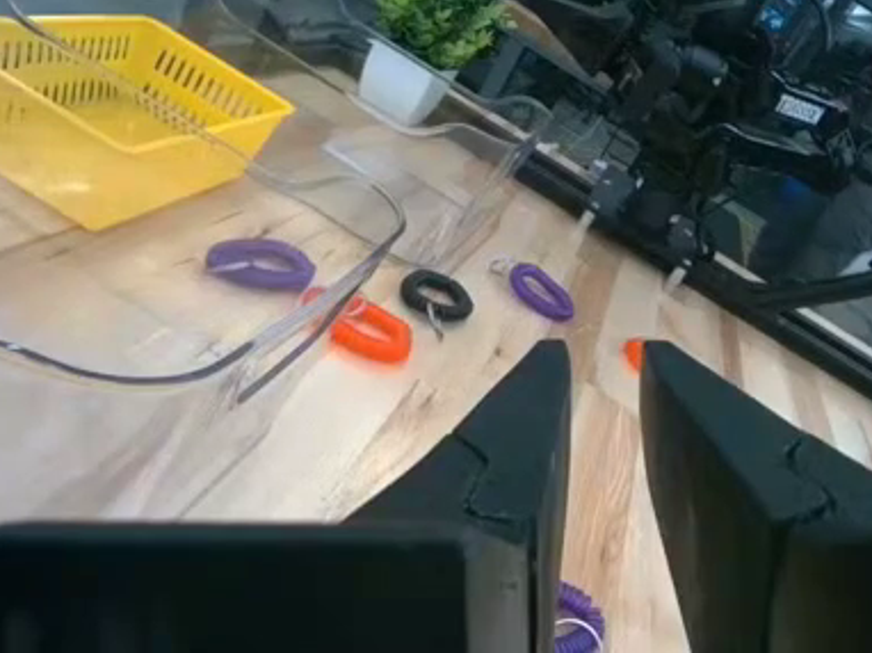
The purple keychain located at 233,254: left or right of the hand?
left

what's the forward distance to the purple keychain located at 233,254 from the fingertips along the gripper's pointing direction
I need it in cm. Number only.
28.7

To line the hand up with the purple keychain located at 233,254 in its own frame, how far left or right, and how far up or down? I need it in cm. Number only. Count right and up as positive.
(-18.2, -8.7)

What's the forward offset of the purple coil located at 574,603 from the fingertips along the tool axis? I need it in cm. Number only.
14.7

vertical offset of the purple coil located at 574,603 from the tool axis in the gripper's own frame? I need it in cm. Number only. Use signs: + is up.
-19.3

